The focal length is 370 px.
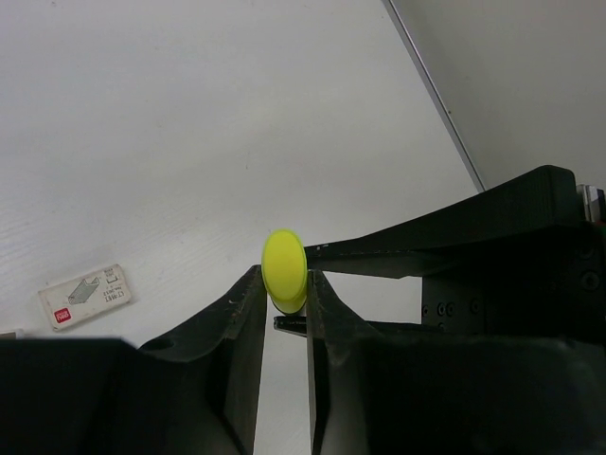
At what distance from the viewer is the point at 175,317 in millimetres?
307

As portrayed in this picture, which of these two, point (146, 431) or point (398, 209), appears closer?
point (146, 431)

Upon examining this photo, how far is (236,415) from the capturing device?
7.7 cm

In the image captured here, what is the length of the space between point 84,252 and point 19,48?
0.553 feet

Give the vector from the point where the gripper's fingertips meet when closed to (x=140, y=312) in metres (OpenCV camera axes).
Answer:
(-0.121, 0.046, 0.143)

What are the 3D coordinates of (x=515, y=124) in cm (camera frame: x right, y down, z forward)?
(38.5, -19.3, 65.2)

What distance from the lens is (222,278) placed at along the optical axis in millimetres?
337

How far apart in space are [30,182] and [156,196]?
0.090 metres

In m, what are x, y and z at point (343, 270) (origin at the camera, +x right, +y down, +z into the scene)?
(0.021, 0.017, 0.174)

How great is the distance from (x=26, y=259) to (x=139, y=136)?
0.436 feet

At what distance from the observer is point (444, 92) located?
710mm

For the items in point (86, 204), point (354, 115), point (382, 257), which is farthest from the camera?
point (354, 115)

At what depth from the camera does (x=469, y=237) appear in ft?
0.450

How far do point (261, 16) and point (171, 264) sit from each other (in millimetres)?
318

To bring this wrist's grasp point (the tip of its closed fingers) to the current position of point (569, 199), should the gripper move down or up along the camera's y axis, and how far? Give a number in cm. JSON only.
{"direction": "up", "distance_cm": 2.8}

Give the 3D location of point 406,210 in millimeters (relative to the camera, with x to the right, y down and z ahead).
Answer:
(146, -31, 504)

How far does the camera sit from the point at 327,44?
19.43 inches

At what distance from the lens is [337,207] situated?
0.435m

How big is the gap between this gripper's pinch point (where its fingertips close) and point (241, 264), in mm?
208

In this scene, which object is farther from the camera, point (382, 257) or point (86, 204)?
point (86, 204)

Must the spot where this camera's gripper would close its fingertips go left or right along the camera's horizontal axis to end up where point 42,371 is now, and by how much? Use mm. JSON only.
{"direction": "left", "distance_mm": 17}

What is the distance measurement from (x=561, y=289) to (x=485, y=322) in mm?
35

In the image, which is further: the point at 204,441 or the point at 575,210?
the point at 575,210

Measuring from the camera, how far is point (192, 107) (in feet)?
1.181

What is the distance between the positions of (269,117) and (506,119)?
0.481 metres

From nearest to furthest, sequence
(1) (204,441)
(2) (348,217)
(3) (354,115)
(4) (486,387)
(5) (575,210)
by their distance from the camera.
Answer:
1. (4) (486,387)
2. (1) (204,441)
3. (5) (575,210)
4. (2) (348,217)
5. (3) (354,115)

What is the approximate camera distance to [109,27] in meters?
0.331
